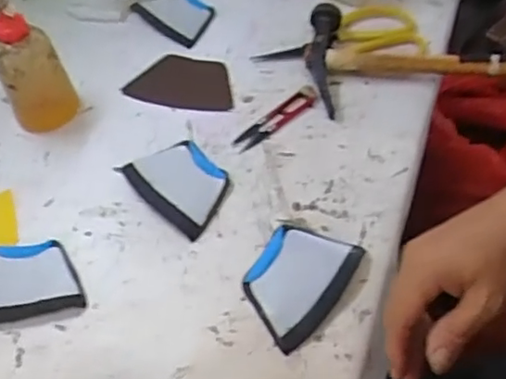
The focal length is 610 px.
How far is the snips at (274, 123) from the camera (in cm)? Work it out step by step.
Edge pixels: (234, 145), (312, 87)
Real size ≈ 9.6 cm
Size in pixels = sqrt((312 - 234)^2 + (145 - 87)^2) = 97 px
Depth = focal length * real size / size in pixels = 610 * 9.6 / 97 = 60.4 cm
